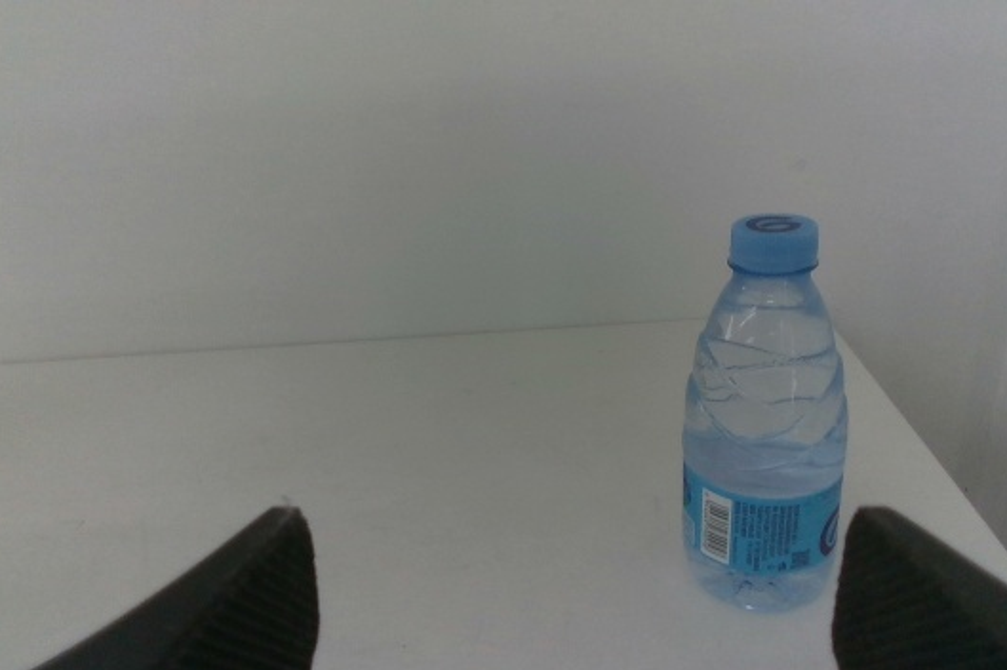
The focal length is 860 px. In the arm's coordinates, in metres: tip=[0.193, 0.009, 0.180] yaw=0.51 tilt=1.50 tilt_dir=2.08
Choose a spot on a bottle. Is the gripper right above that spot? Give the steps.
Bottle: at (766, 417)
Going straight down, the gripper lands: below the image
Gap right in the image ≈ 0.080 m
Gap up in the image ≈ 0.199 m
Image right, in the arm's axes = (cos(yaw), sin(yaw)) = (cos(0.51), sin(0.51)) = (0.873, 0.488)
Image up, in the arm's axes = (-sin(yaw), cos(yaw)) = (-0.488, 0.873)
Move = gap right × image right + gap up × image up = 0.080 × (0.873, 0.488) + 0.199 × (-0.488, 0.873) = (-0.027, 0.213) m
New position = tip + move = (0.193, 0.009) + (-0.027, 0.213) = (0.166, 0.222) m
Distance to move = √((-0.027)² + 0.213²) = 0.215 m
Lined up (within 0.02 m)? 0.215 ≥ 0.02, so no
